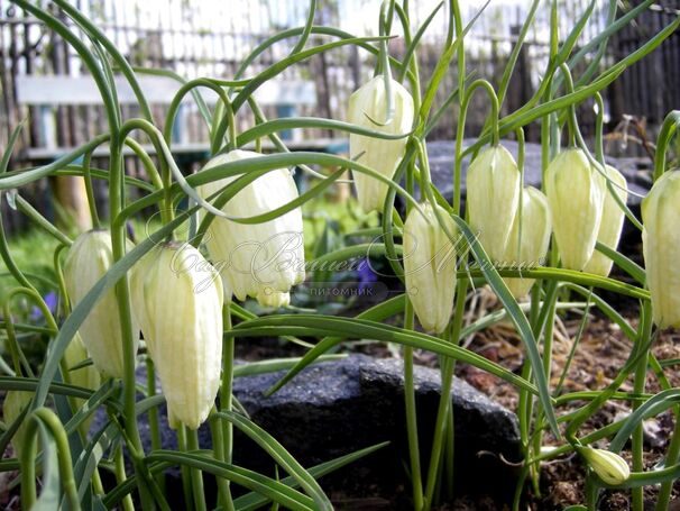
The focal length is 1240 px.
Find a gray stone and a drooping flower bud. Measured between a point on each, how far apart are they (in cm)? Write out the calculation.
Gray stone: at (364, 422), depth ≈ 41.4 cm
Drooping flower bud: at (182, 327), depth ≈ 28.7 cm
Difference in the image plane ≈ 6.0 cm
Depth difference = 41.4 − 28.7 = 12.7 cm
Distance = √(difference in the image plane² + depth difference²) = √(6.0² + 12.7²) = 14.0 cm
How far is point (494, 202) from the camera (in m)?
0.33
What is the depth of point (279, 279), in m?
0.31
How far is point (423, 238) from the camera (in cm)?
31.8
